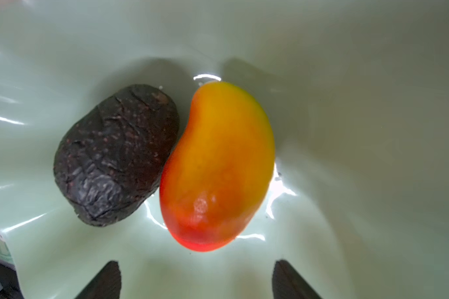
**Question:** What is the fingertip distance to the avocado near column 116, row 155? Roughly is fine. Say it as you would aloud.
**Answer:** Two inches.

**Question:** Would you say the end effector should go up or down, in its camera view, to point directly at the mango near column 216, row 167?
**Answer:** Up.

